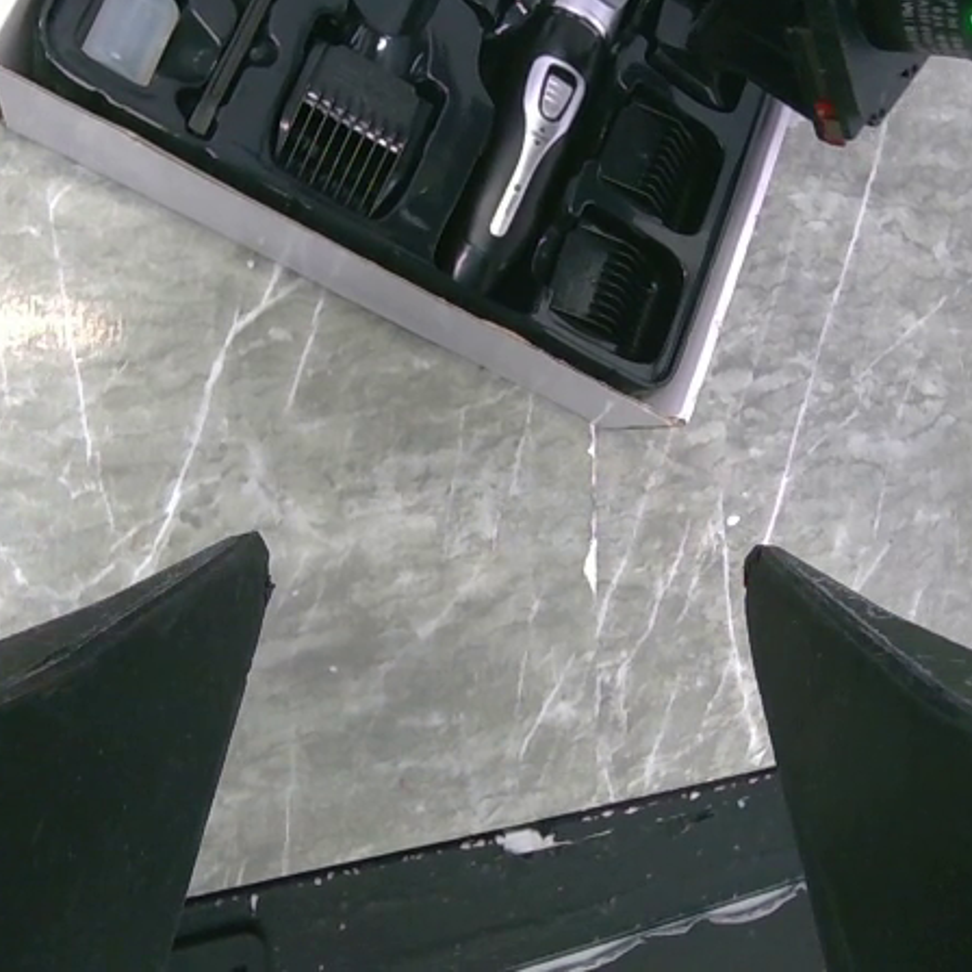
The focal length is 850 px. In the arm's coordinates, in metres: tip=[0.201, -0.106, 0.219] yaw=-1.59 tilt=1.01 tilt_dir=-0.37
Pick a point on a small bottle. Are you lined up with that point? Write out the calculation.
Small bottle: pixel (137, 18)
Going straight down, the gripper lands at: (266, 517)
Offset right in the image ≈ -0.055 m
Offset up in the image ≈ 0.160 m
Image right, in the arm's axes = (cos(yaw), sin(yaw)) = (cos(-1.59), sin(-1.59)) = (-0.019, -1.000)
Image up, in the arm's axes = (-sin(yaw), cos(yaw)) = (1.000, -0.019)
Move = offset right * image right + offset up * image up = -0.055 * (-0.019, -1.000) + 0.160 * (1.000, -0.019) = (0.161, 0.052) m
Target = tip + move = (0.201, -0.106) + (0.161, 0.052) = (0.362, -0.054) m
Length of the move = sqrt(0.161^2 + 0.052^2) = 0.169 m
Lined up (within 0.02 m)? 0.169 >= 0.02, so no
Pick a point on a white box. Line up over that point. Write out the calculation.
White box: pixel (31, 109)
Going straight down, the gripper lands at: (266, 517)
Offset right in the image ≈ -0.085 m
Offset up in the image ≈ 0.132 m
Image right, in the arm's axes = (cos(yaw), sin(yaw)) = (cos(-1.59), sin(-1.59)) = (-0.019, -1.000)
Image up, in the arm's axes = (-sin(yaw), cos(yaw)) = (1.000, -0.019)
Move = offset right * image right + offset up * image up = -0.085 * (-0.019, -1.000) + 0.132 * (1.000, -0.019) = (0.134, 0.082) m
Target = tip + move = (0.201, -0.106) + (0.134, 0.082) = (0.335, -0.024) m
Length of the move = sqrt(0.134^2 + 0.082^2) = 0.157 m
Lined up before the move (within 0.02 m)? 0.157 >= 0.02, so no
